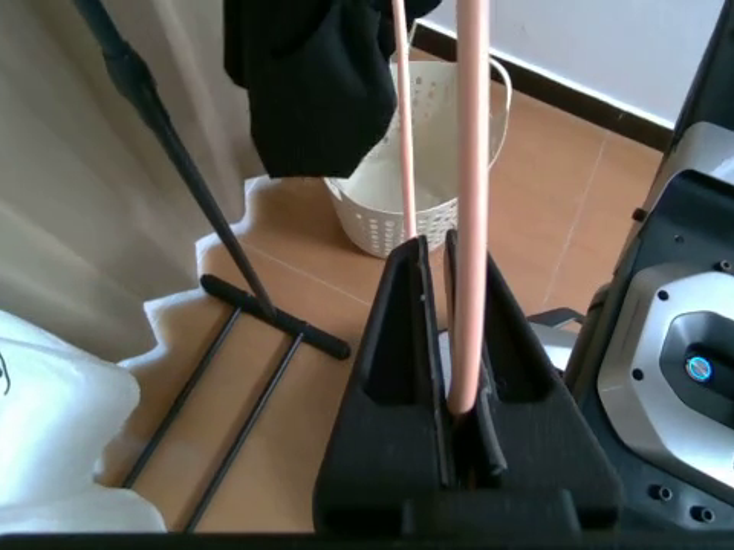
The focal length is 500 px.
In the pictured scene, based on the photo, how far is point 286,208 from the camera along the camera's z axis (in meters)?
1.399

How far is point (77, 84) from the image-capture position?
2.391 ft

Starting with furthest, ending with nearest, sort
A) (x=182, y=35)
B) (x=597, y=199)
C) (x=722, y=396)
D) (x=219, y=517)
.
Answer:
(x=597, y=199) → (x=219, y=517) → (x=182, y=35) → (x=722, y=396)

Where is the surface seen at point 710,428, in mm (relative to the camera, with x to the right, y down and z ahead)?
(219, 98, 300)

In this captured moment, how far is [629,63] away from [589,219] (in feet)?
1.430

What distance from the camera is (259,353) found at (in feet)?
4.091

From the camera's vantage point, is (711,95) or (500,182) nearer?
(711,95)

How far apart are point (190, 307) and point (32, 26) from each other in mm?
769

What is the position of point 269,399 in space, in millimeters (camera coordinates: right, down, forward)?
(-226, 296, 1197)

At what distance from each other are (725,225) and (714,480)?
0.196 metres

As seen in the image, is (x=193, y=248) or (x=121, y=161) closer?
(x=121, y=161)

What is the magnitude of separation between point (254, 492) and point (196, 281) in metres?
0.532

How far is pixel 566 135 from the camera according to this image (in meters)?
1.509

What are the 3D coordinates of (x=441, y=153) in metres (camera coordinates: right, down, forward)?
(0.196, -0.316, 1.290)

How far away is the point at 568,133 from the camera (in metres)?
1.511

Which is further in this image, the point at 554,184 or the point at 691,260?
the point at 554,184

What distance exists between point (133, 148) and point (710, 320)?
0.904 meters

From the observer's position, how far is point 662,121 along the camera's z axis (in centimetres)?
140.7

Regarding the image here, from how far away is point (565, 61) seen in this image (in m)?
1.410

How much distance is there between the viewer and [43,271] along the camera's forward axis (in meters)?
0.781

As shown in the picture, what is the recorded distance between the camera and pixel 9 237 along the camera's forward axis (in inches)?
28.04

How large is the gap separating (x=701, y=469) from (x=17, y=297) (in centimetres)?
83.7

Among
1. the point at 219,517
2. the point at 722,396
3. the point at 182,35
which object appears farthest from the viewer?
the point at 219,517
